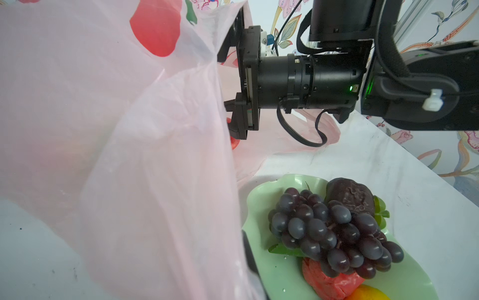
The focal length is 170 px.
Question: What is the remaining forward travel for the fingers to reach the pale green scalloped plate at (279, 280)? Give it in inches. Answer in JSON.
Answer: {"answer_in": 2.0}

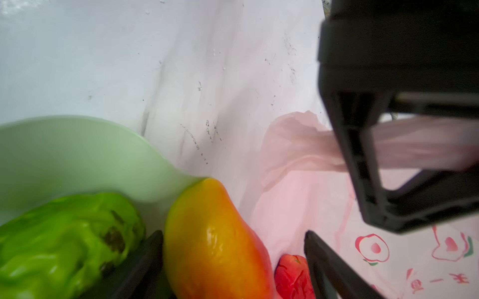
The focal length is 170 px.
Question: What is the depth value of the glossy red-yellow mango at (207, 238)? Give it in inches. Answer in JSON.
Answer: {"answer_in": 2.6}

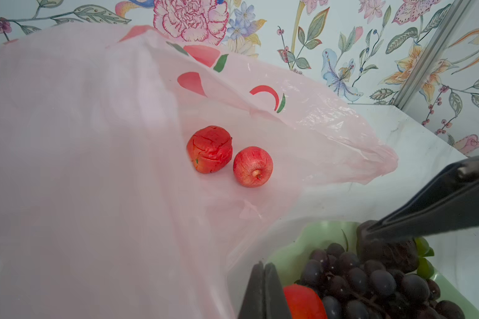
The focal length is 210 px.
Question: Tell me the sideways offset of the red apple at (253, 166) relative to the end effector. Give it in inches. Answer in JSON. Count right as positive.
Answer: {"right_in": -0.5}

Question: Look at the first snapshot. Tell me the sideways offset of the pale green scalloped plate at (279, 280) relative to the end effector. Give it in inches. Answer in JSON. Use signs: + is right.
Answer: {"right_in": 2.1}

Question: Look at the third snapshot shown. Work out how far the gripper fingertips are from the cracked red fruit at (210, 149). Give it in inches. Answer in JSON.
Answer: {"answer_in": 9.3}

